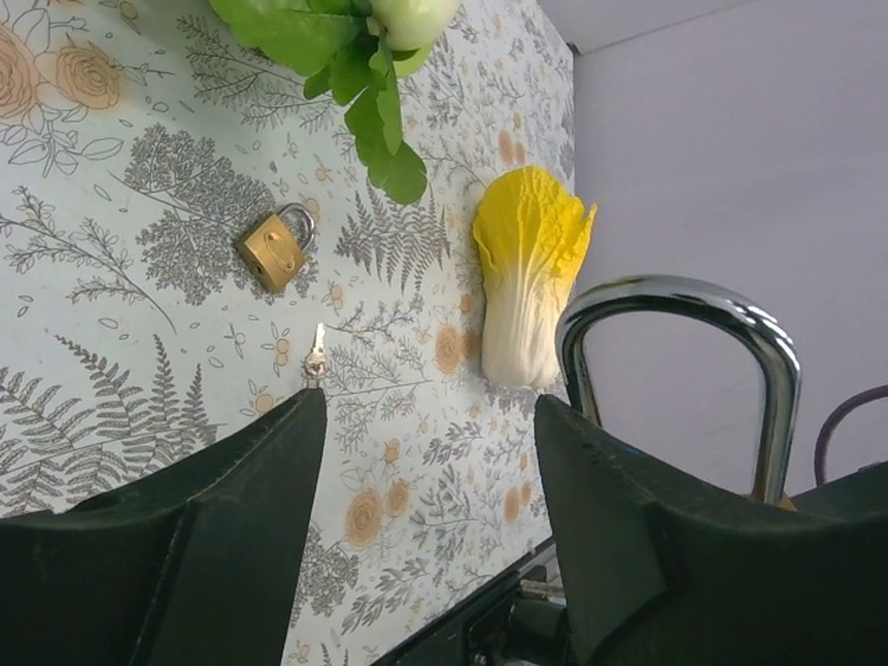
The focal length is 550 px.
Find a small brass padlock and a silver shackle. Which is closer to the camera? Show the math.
Small brass padlock: pixel (269, 249), depth ≈ 31.2 cm
Silver shackle: pixel (686, 297), depth ≈ 10.2 cm
Comparison: 10.2 < 31.2
Closer to the camera: silver shackle
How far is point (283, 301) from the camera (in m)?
0.336
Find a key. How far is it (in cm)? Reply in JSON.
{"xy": [315, 361], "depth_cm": 35.3}
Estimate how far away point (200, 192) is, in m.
0.288
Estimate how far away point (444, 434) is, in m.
0.491
